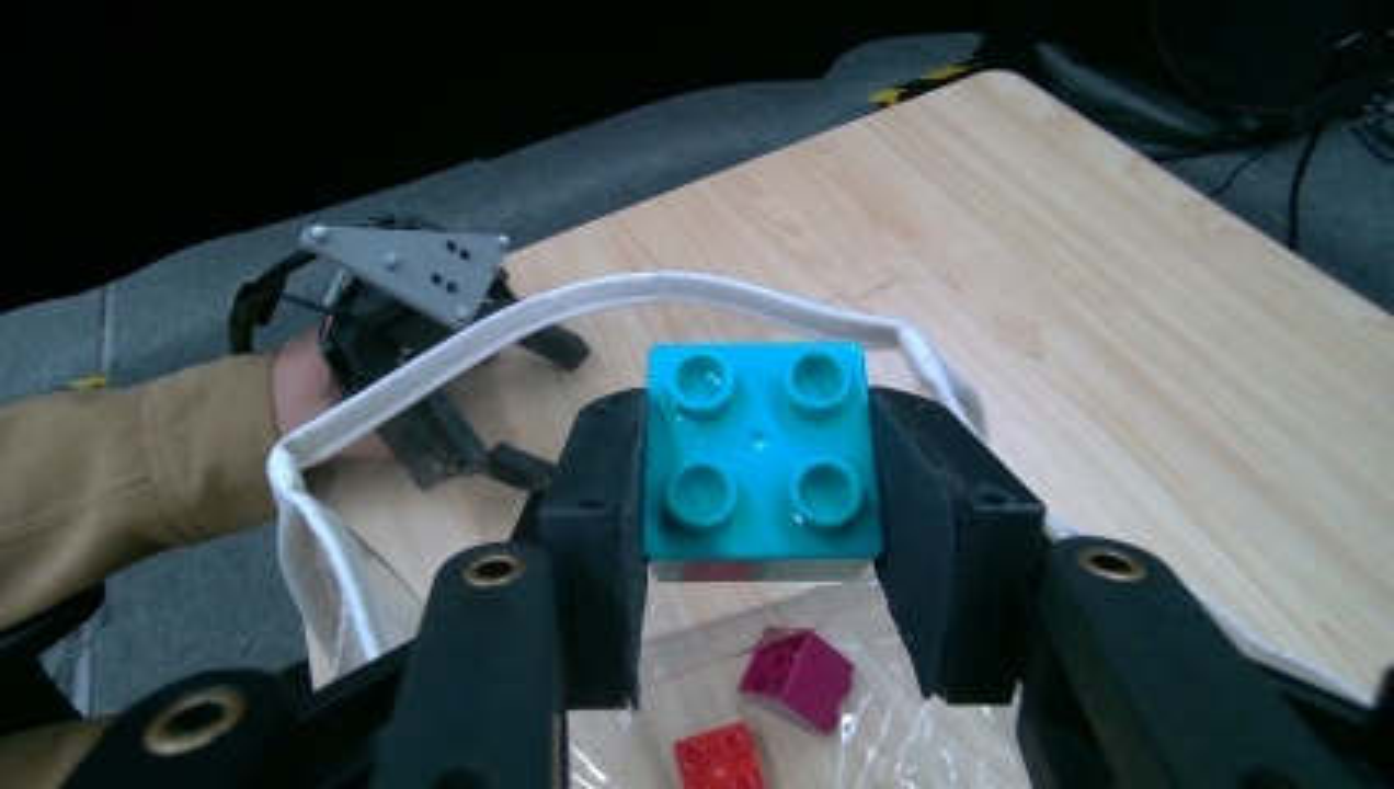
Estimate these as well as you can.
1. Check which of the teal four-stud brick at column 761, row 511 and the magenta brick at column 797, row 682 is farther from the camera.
The magenta brick.
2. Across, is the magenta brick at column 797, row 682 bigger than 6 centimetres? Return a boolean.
False
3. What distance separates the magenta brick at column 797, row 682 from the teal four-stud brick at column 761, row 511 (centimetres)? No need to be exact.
22 centimetres.
